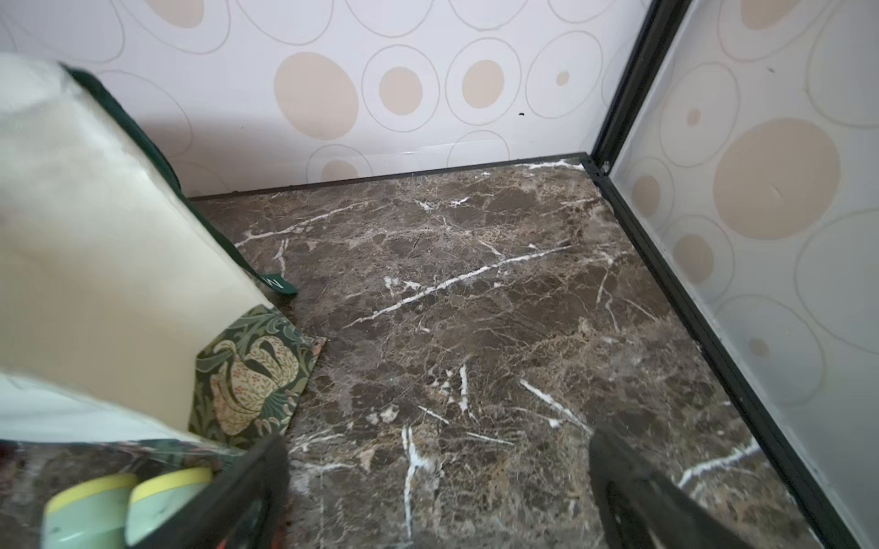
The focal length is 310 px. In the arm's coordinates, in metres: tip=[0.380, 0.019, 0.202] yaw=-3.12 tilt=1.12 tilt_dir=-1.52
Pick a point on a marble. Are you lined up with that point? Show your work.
Marble: at (480, 294)
Where the gripper would land if lowered straight down: (452, 494)
Gap right in the picture ≈ 0.036 m
Gap up in the picture ≈ 0.173 m
Picture right, in the arm's axes = (cos(yaw), sin(yaw)) = (cos(-3.12), sin(-3.12)) = (-1.000, -0.022)
Picture up, in the arm's axes = (-sin(yaw), cos(yaw)) = (0.022, -1.000)
Move = gap right × picture right + gap up × picture up = 0.036 × (-1.000, -0.022) + 0.173 × (0.022, -1.000) = (-0.032, -0.174) m
Goal = tip + move = (0.380, 0.019) + (-0.032, -0.174) = (0.348, -0.155) m
Length of the move = √((-0.032)² + (-0.174)²) = 0.177 m
Lined up (within 0.02 m)? 0.177 ≥ 0.02, so no
